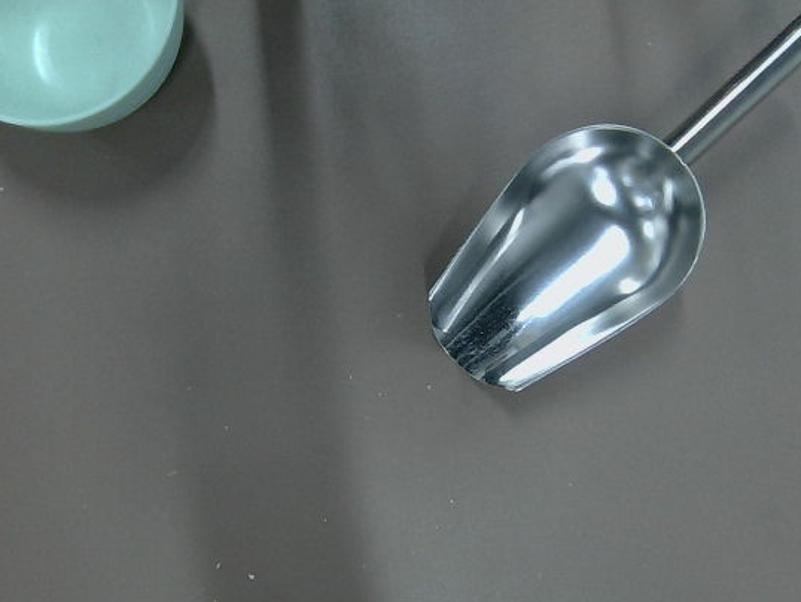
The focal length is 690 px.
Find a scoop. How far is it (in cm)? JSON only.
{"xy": [569, 252], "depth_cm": 36.1}
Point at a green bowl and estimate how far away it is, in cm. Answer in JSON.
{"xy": [46, 46], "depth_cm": 38.9}
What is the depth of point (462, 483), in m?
0.381
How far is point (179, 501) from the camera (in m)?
0.387
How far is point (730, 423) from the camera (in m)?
0.375
